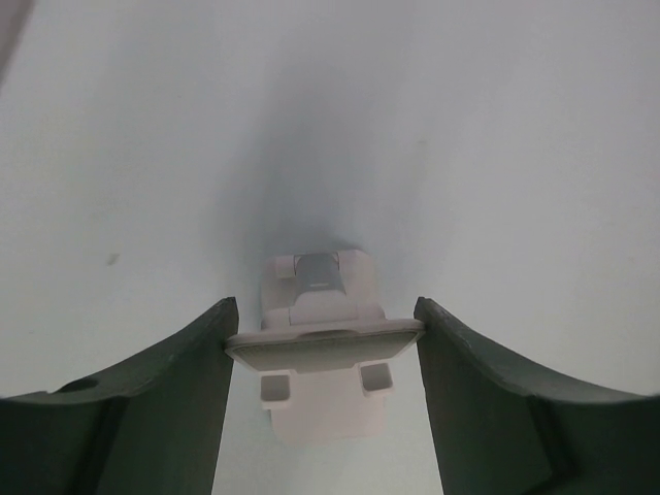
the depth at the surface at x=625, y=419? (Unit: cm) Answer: 4.5 cm
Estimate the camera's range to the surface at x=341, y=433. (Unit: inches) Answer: 9.4 in
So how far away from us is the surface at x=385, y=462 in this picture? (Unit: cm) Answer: 24.1 cm
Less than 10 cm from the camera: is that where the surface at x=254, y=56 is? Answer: nope
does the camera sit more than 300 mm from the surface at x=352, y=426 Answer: nope
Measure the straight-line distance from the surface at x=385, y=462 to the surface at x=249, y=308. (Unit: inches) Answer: 4.9 in
